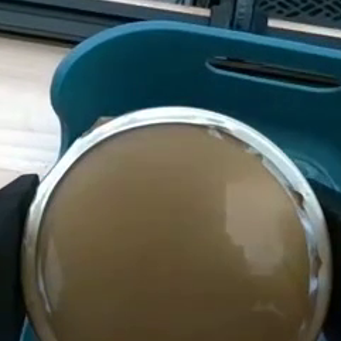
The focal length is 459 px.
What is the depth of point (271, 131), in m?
0.197
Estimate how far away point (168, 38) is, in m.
0.146
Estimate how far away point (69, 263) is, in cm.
8.4
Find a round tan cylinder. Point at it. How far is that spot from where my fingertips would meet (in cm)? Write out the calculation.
Where the fingertips would meet: at (172, 193), depth ≈ 10.9 cm
Round tan cylinder: at (176, 241), depth ≈ 8.3 cm
Forward = object depth − fingertip depth = 8.3 − 10.9 = -2.6 cm
Right of the fingertips ≈ -0.2 cm
Down from the fingertips ≈ 0.4 cm
Straight-line distance = √(forward² + right² + down²) = √((-2.6)² + (-0.2)² + 0.4²) = 2.6 cm
